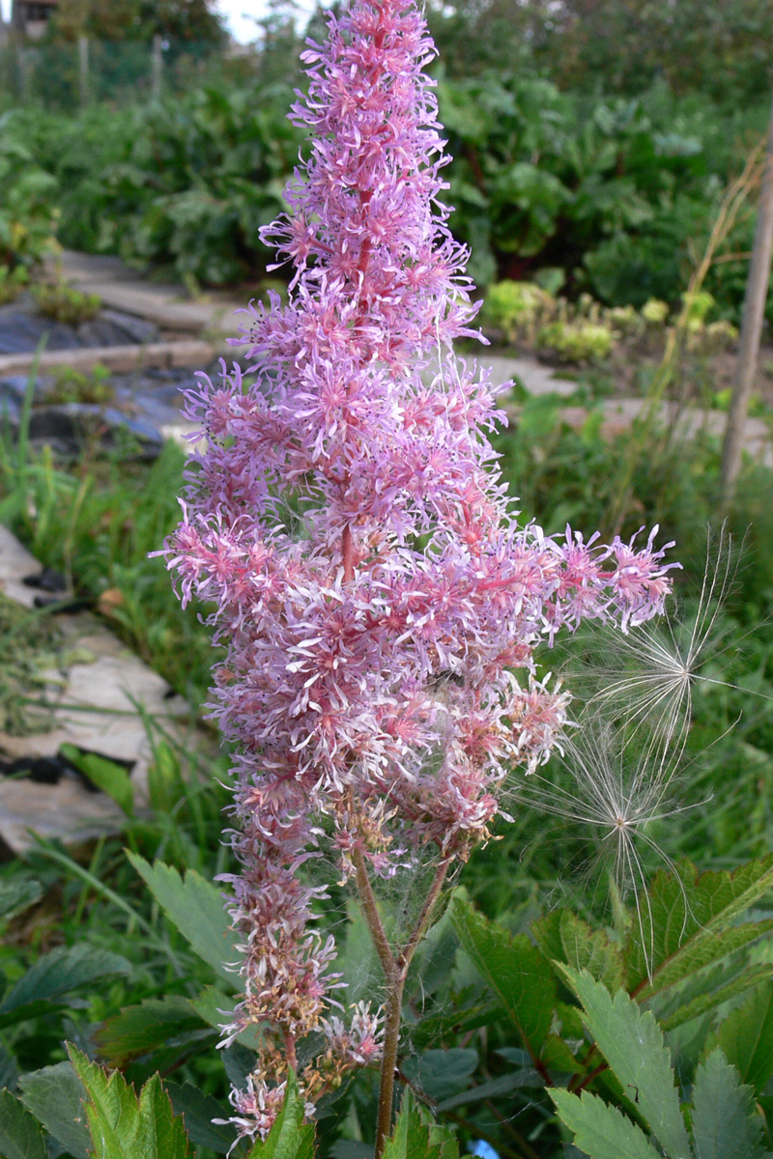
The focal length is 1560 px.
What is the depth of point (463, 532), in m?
0.284
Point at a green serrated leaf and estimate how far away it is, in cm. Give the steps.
Location: (510, 973)
Edge pixels: (457, 897), (548, 1031)
Size in the image = √((548 − 457)² + (1031 − 897)²) = 162 px
Actual size ≈ 3.1 cm
Depth = focal length × actual size / size in the image = 1560 × 3.1 / 162 = 29.9 cm
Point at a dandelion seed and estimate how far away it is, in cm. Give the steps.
Location: (611, 801)
Edge pixels: (576, 722), (650, 968)
Size in the image = √((650 − 576)² + (968 − 722)²) = 257 px
Actual size ≈ 4.9 cm
Depth = focal length × actual size / size in the image = 1560 × 4.9 / 257 = 29.7 cm
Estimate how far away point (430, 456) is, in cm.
28.0
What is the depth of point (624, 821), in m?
0.295
